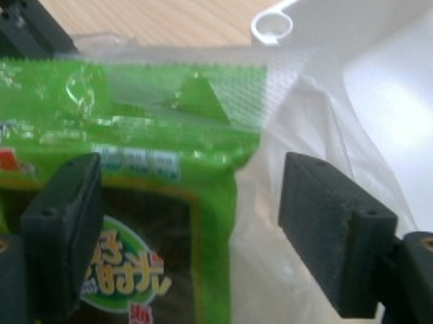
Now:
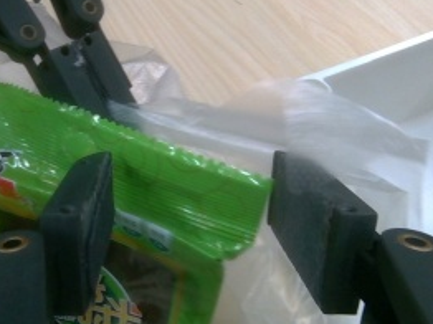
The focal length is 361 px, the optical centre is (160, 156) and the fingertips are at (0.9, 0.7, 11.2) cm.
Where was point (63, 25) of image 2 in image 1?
out of view
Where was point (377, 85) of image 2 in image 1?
[339, 8]
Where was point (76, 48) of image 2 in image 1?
[15, 11]
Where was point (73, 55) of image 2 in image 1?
[13, 17]
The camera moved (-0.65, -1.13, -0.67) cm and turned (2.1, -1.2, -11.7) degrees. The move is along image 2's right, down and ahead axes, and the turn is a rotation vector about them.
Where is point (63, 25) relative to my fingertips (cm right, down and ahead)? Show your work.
In image 1: out of view, so can't triangulate
Depth by eye ~ 12.2 cm
Right of the camera = (x - centre x) * depth / focal length = (63 - 160) * 12.2 / 361 = -3.3 cm
Down from the camera = (y - centre y) * depth / focal length = (25 - 156) * 12.2 / 361 = -4.4 cm
Offset = (right, down, depth) - fingertips = (-3.3, -4.4, 12.2) - (0.9, 0.7, 11.2) = (-4.2, -5.1, 1.0) cm
If I closed now, would that point be between the fingertips? no
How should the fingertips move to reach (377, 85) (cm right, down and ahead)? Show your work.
In image 1: (339, 8)
Lens distortion: small
Without the rotation = (339, 8) rotated by (-2.1, 1.2, 11.7) degrees = (371, 61)
Shift in y = 61 - 85 = -24 px
Pixels from centre = 61 - 156 = -95 px
Depth = (focal length * move down - pixels from centre * move ahead) / shift = (361 * (-1.13) - (-95) * (-0.67)) / (-24) = (-407.93 - 63.65) / (-24) = -471.58 / (-24) = 19.6 cm
Right of the camera ~ 11.9 cm
Down from the camera ~ -3.9 cm
Offset = (right, down, depth) - fingertips = (11.9, -3.9, 19.6) - (0.9, 0.7, 11.2) = (11.0, -4.6, 8.4) cm
If I closed now, would that point be between the fingertips? no
